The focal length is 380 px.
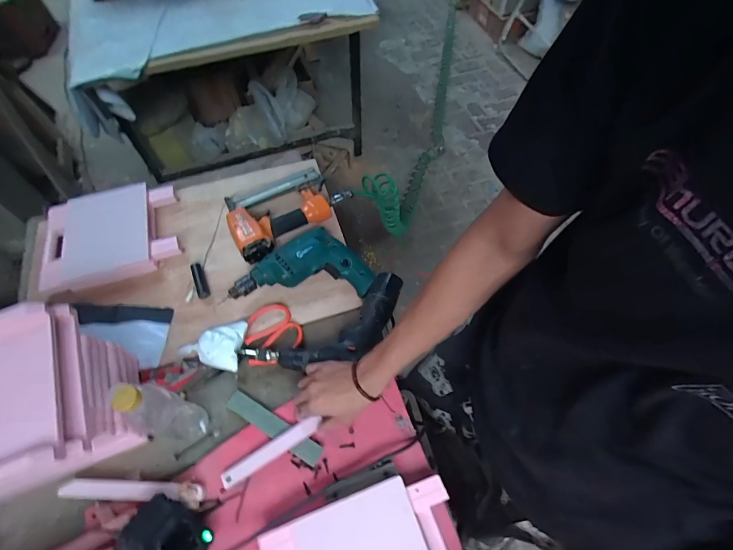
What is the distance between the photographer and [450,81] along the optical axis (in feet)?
7.08

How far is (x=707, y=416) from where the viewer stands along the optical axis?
25.6cm

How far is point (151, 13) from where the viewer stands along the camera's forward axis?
1178 millimetres

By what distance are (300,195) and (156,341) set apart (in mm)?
384

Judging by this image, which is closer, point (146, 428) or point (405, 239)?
point (146, 428)

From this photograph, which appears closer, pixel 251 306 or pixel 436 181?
pixel 251 306

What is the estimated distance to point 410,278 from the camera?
4.941ft

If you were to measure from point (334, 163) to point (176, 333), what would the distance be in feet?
4.26

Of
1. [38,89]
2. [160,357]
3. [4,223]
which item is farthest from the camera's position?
[38,89]

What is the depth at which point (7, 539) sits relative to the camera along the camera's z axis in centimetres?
52.8

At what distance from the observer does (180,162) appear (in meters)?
1.50

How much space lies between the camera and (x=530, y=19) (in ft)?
7.11

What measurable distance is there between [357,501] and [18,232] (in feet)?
5.29

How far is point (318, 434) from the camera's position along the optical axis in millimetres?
574

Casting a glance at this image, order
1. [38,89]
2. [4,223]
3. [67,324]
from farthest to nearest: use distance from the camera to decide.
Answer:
[38,89], [4,223], [67,324]

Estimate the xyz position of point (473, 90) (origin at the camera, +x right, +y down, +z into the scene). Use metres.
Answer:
(0.573, -0.988, 2.039)

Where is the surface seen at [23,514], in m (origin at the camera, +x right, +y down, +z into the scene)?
(-0.489, 0.342, 0.541)

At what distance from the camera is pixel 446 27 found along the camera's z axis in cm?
240.2

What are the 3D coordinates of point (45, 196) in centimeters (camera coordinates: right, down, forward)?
(-120.9, -29.4, 143.0)

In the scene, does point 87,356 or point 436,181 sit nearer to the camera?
point 87,356

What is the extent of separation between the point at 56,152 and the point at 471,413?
187.8 cm

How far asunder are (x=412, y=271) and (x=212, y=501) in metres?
1.12

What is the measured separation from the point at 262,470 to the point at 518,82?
2.24 metres
